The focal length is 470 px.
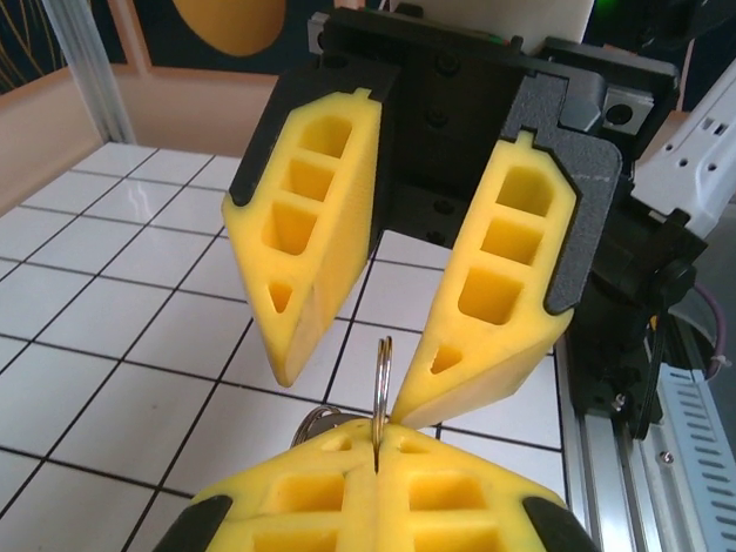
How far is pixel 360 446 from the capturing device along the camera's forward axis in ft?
0.260

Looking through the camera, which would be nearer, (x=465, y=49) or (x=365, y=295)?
(x=465, y=49)

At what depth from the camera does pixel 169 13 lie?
2.231 ft

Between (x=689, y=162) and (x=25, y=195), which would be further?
(x=25, y=195)

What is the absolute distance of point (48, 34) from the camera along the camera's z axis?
685 mm

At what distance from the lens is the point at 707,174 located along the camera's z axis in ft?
1.090

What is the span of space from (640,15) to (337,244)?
0.523ft

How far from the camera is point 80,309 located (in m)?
0.484

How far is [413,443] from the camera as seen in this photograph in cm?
8.1

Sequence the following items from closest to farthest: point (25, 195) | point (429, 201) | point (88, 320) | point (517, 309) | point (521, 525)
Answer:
point (521, 525), point (517, 309), point (429, 201), point (88, 320), point (25, 195)

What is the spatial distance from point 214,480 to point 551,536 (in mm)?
349

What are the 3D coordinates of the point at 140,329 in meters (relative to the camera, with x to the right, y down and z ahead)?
(-0.229, 0.054, 0.464)

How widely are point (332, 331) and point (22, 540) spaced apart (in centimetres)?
28.2

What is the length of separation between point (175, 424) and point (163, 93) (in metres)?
0.596

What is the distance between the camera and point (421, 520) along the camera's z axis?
5.9cm

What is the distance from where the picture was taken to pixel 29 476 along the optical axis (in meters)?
0.353

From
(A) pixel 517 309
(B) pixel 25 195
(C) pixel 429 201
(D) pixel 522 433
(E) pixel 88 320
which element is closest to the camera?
(A) pixel 517 309

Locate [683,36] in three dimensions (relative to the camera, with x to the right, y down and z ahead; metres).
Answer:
(0.128, -0.097, 0.187)

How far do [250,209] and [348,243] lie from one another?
0.026 m

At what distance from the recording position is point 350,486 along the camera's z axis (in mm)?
67

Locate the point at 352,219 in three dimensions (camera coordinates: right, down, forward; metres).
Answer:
(-0.004, -0.014, 0.113)

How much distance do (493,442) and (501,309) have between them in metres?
0.315

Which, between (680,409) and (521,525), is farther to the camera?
(680,409)
